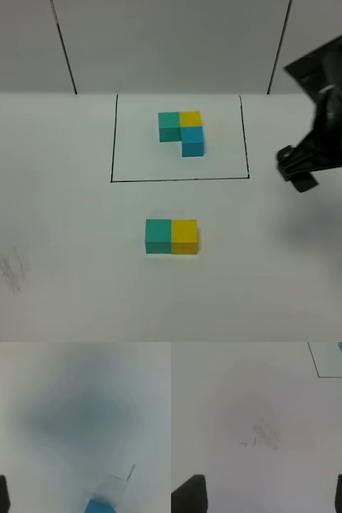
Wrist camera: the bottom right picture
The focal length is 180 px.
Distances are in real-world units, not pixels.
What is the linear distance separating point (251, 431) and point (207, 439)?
0.285 feet

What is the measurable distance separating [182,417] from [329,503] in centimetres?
32.4

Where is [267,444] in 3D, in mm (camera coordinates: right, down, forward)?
(23, 33, 348)

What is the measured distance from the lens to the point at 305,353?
49.7 centimetres

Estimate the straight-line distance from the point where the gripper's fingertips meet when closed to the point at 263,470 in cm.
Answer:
20.8

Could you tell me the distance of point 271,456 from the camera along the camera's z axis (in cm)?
33.5

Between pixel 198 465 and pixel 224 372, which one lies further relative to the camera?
pixel 224 372

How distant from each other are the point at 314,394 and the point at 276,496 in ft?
0.829

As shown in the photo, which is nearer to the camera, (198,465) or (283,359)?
(198,465)

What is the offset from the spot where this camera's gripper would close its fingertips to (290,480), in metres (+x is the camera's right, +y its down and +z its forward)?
(0.048, 0.059, 0.194)

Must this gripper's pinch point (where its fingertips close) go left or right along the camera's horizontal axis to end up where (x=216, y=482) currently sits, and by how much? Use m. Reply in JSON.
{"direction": "left", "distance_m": 0.079}

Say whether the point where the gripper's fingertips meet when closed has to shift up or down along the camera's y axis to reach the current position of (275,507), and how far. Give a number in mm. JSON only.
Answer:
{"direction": "down", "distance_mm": 95}

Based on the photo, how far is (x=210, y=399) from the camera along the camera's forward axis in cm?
40.5

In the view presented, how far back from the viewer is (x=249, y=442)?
0.349m

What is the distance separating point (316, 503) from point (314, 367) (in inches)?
13.48

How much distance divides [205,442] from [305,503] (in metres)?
0.209

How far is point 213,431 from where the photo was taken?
1.183ft

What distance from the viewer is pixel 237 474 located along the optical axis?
12.47 inches

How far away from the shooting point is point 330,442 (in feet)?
1.156

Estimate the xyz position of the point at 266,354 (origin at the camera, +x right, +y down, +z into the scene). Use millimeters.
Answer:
(28, -205, 491)

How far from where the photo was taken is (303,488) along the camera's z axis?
0.306 metres

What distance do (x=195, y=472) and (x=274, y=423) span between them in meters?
0.178

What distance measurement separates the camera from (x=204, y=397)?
408mm

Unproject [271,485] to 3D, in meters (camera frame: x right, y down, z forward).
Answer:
(0.026, 0.101, 0.307)

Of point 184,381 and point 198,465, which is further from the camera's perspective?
point 184,381
